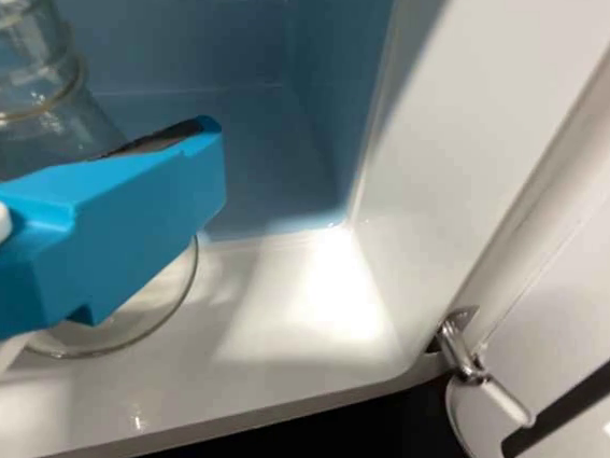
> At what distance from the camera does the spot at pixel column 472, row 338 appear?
approximately 17.4 cm
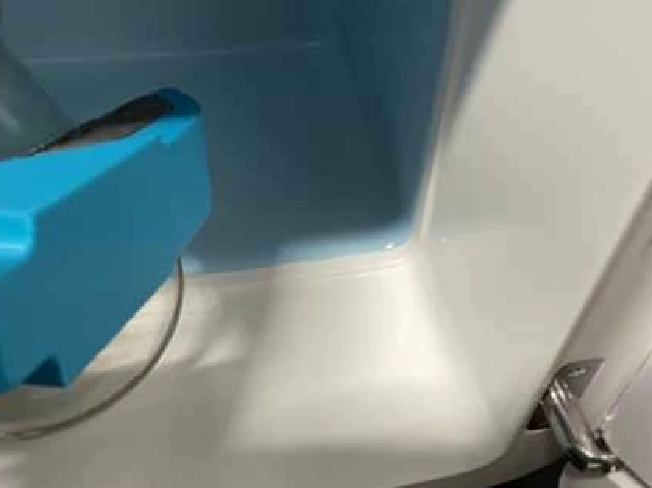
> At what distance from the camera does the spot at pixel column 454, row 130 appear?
approximately 19.9 cm
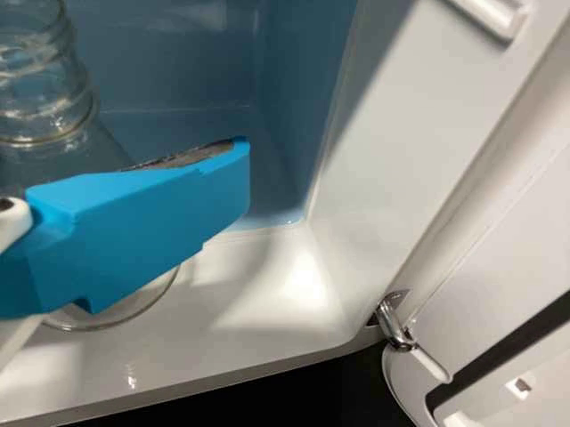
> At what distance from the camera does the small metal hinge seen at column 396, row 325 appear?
approximately 18.5 cm
